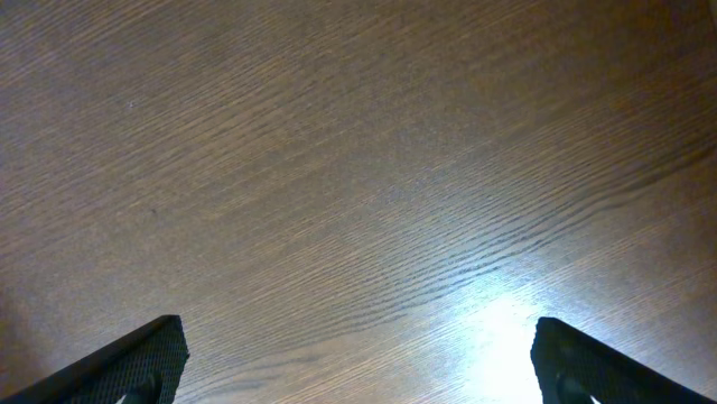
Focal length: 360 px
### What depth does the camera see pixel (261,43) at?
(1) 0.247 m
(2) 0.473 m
1

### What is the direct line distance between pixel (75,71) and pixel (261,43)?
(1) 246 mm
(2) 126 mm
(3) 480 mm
2

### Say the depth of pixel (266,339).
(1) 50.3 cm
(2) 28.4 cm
2

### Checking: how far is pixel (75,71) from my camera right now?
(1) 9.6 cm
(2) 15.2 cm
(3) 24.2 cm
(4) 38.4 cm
3

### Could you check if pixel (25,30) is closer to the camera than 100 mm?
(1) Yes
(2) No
2

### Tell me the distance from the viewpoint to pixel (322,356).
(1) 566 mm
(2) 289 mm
2

